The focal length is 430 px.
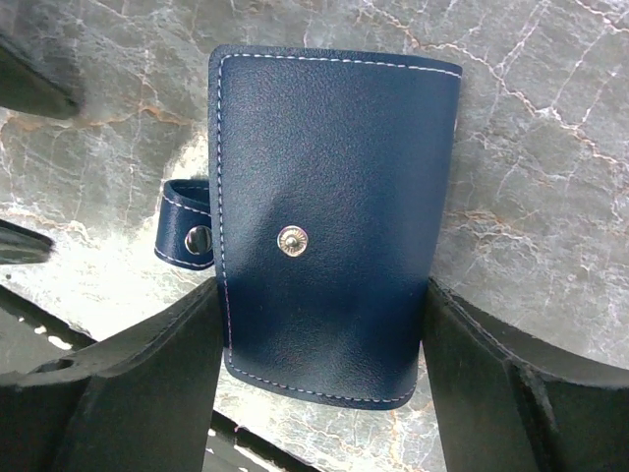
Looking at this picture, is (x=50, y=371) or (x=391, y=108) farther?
(x=391, y=108)

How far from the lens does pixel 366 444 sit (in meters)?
0.171

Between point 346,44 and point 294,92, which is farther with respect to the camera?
point 346,44

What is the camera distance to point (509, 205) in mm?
144

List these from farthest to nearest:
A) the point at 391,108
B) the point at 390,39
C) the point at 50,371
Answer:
1. the point at 390,39
2. the point at 391,108
3. the point at 50,371

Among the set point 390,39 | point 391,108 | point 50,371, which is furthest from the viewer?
point 390,39

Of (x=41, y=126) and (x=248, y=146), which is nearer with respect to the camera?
(x=248, y=146)

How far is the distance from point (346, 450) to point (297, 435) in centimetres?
2.1

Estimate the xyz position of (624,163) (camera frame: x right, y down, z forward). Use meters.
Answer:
(0.103, -0.024, 0.137)

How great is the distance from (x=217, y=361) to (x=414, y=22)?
0.122 m

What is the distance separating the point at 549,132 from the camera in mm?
137

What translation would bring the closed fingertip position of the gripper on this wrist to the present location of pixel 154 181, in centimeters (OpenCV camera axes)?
(-6.0, -3.7, 0.4)

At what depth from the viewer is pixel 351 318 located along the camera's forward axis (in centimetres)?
12.5

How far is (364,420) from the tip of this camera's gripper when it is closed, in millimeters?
62

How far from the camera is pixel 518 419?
0.070m

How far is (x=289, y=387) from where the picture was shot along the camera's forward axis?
0.428 feet

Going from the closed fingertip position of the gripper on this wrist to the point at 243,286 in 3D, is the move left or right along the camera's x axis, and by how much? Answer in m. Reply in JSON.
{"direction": "left", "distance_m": 0.024}

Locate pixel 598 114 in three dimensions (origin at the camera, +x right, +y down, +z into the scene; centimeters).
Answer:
(9.2, -3.9, 13.4)

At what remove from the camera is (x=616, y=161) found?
137mm

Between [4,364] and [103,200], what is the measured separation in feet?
0.282

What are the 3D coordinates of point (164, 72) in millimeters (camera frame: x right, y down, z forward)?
(-50, -55, 144)

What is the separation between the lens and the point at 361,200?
11.9 centimetres

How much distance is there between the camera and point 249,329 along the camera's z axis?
130 mm

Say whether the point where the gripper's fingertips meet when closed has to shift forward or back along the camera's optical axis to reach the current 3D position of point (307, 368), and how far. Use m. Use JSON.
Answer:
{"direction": "back", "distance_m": 0.021}

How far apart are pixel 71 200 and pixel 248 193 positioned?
0.079m

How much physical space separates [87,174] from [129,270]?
38mm

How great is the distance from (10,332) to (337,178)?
0.151 m
